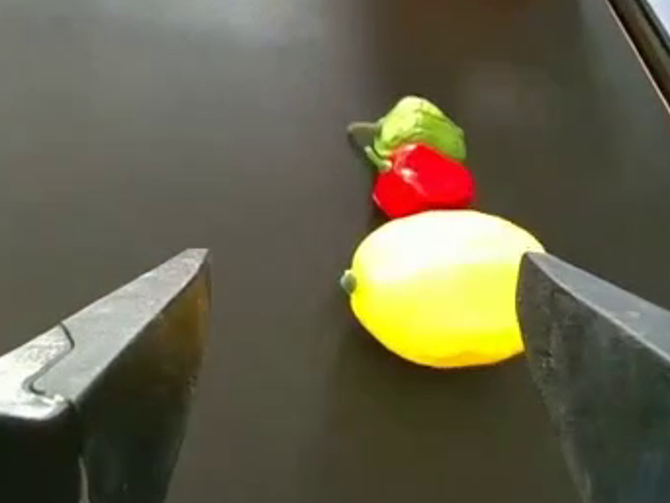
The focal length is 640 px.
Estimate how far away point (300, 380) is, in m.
0.202
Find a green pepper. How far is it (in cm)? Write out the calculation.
Position in the image: (416, 122)
Opposite edges: (353, 136), (457, 127)
Size in pixels = √((457 - 353)² + (136 - 127)²) = 104 px
Real size ≈ 4.3 cm
Distance = focal length · real size / size in pixels = 640 · 4.3 / 104 = 26.5 cm
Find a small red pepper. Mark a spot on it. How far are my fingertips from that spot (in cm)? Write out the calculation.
Where the fingertips would meet: at (356, 280), depth ≈ 11.0 cm
Small red pepper: at (424, 182), depth ≈ 23.5 cm
Forward = object depth - fingertip depth = 23.5 - 11.0 = 12.5 cm
Right of the fingertips ≈ 3.7 cm
Down from the fingertips ≈ -1.4 cm
Total distance = √(forward² + right² + down²) = √(12.5² + 3.7² + (-1.4)²) = 13.1 cm
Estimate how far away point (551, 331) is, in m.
0.088
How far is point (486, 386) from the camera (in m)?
0.221
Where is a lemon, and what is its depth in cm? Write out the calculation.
Position in the image: (430, 280)
Opposite edges: (422, 362), (452, 212)
Size in pixels = √((452 - 422)² + (362 - 212)²) = 153 px
Real size ≈ 4.9 cm
Distance = focal length · real size / size in pixels = 640 · 4.9 / 153 = 20.5 cm
